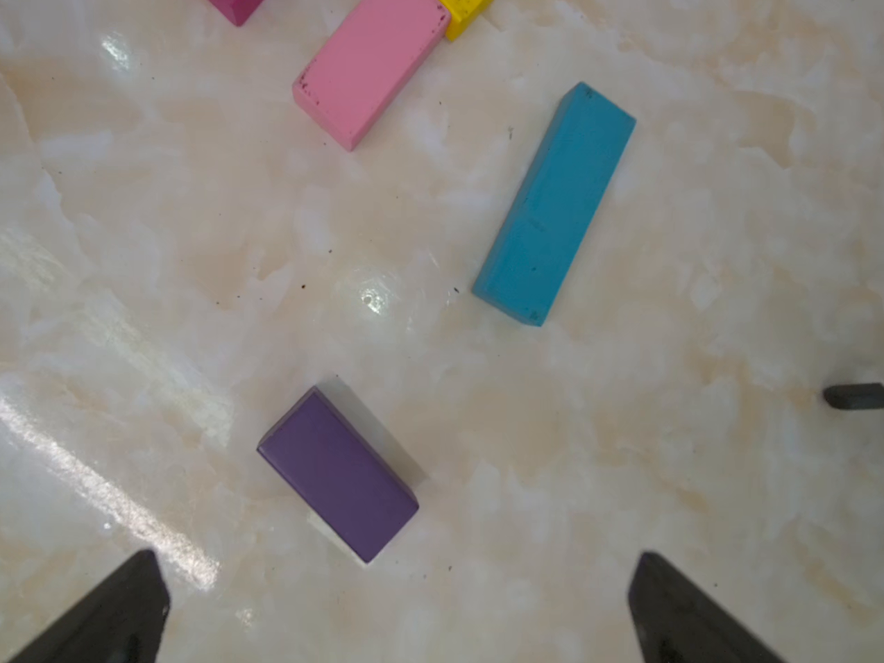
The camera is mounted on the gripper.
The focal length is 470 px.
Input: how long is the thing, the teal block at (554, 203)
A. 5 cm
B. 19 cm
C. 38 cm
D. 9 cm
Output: D
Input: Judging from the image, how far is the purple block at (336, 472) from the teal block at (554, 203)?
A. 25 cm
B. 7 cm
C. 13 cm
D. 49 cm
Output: C
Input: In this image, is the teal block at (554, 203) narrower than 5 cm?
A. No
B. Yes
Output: B
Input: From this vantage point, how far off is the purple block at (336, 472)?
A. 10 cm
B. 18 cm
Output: B
